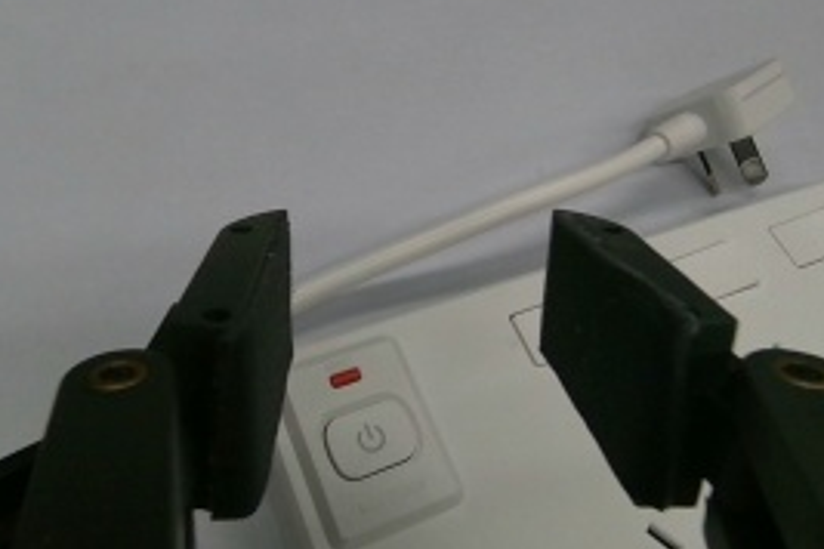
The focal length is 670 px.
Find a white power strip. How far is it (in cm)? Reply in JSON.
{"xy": [461, 519], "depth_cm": 13.6}
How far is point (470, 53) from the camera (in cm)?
24.0
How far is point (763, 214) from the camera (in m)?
0.193
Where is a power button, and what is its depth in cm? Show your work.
Location: (371, 436)
Opposite edges: (332, 454), (412, 422)
Size in pixels = sqrt((412 - 332)^2 + (454 - 422)^2) = 86 px
Real size ≈ 1.8 cm
Distance = focal length * real size / size in pixels = 670 * 1.8 / 86 = 14.0 cm
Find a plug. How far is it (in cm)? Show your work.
Location: (739, 103)
Opposite edges: (707, 85), (749, 184)
Size in pixels = sqrt((749 - 707)^2 + (184 - 85)^2) = 108 px
Real size ≈ 3.5 cm
Distance = focal length * real size / size in pixels = 670 * 3.5 / 108 = 21.7 cm
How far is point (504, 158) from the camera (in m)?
0.219
